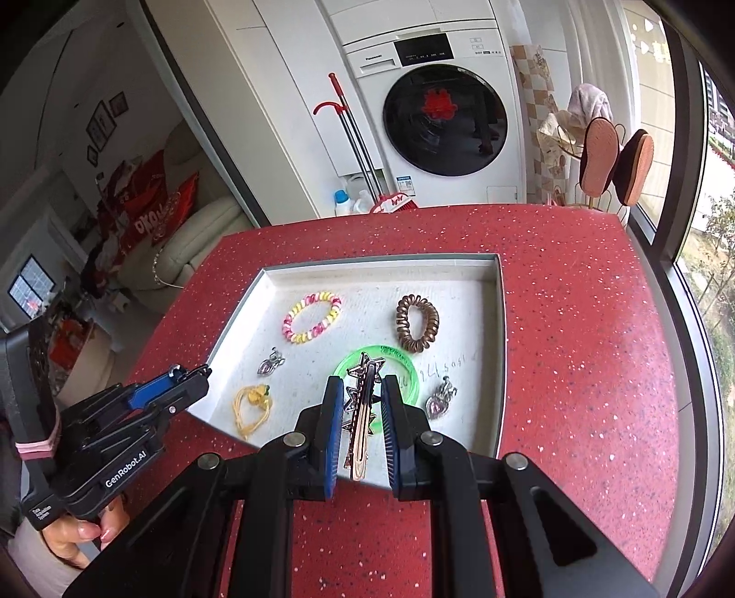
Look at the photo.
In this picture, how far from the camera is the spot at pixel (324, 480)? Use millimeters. 64mm
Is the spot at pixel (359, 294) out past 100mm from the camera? yes
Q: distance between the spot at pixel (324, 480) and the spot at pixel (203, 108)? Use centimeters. 125.6cm
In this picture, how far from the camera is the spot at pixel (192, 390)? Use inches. 6.9in
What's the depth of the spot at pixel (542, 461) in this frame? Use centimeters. 15.1cm
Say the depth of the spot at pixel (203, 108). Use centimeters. 76.3cm
